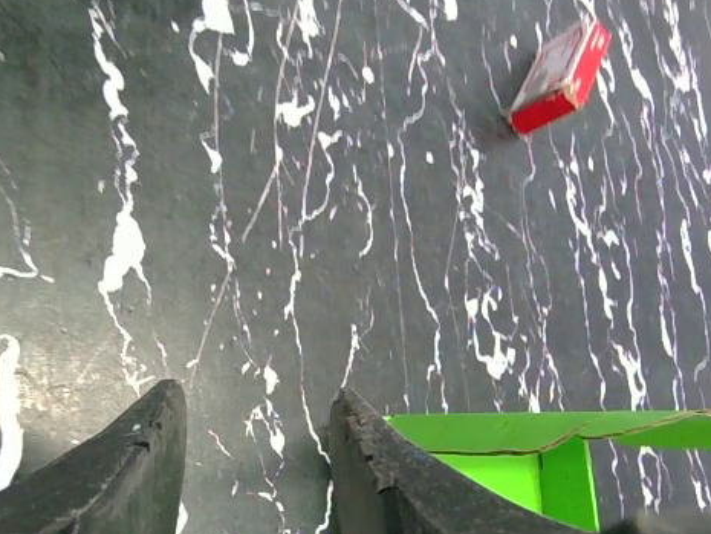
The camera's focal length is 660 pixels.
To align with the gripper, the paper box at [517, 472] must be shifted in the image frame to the left.
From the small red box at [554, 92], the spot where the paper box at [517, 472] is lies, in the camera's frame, 3 centimetres to the left, 19 centimetres down and 3 centimetres back.
